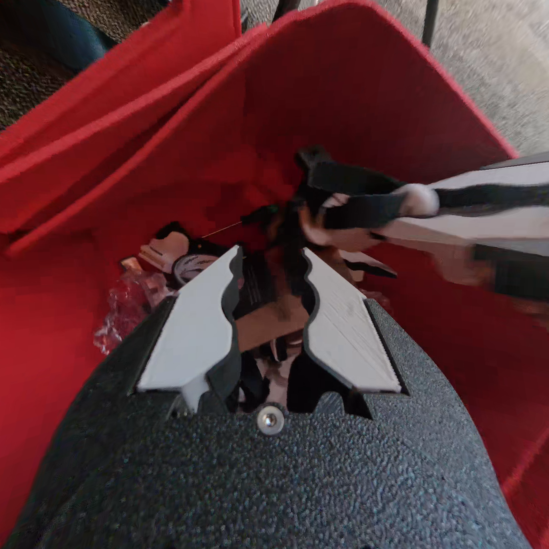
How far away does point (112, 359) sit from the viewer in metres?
0.069

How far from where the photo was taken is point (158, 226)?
298 millimetres

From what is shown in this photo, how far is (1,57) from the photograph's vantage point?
12.64 inches

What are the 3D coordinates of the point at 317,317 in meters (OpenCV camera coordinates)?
(0.016, 0.016, 0.086)

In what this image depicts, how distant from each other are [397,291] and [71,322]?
37.4 cm

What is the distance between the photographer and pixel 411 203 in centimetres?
15.7

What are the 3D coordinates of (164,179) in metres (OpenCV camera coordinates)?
(-0.103, -0.090, 0.217)

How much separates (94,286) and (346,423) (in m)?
0.287

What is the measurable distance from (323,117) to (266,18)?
373 mm

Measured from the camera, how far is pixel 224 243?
0.340 metres

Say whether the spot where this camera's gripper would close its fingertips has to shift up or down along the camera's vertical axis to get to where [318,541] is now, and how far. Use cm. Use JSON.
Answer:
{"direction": "down", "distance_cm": 5.7}

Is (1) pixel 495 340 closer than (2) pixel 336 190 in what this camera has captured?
No

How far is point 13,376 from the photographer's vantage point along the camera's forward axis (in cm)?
14.5

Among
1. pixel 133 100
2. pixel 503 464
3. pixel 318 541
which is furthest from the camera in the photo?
pixel 503 464

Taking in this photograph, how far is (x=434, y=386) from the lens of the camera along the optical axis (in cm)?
6.3

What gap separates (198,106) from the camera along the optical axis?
143mm

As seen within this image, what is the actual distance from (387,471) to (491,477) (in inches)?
0.90

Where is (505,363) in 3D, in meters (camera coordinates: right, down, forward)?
(0.262, 0.100, 0.261)

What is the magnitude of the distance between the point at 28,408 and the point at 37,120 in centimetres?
16.1

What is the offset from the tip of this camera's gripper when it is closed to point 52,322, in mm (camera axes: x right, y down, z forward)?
(-180, 54, 34)

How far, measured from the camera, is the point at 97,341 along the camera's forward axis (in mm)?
212

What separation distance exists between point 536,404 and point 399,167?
0.262 metres

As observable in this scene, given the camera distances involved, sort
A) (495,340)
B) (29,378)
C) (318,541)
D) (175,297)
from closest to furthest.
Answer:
(318,541), (175,297), (29,378), (495,340)

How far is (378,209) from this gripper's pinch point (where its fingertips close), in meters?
0.076

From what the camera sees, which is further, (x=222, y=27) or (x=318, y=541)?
(x=222, y=27)

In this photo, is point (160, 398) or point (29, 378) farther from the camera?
point (29, 378)

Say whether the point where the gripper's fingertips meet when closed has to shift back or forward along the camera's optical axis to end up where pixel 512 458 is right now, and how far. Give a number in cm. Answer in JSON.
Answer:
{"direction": "forward", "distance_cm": 4.8}
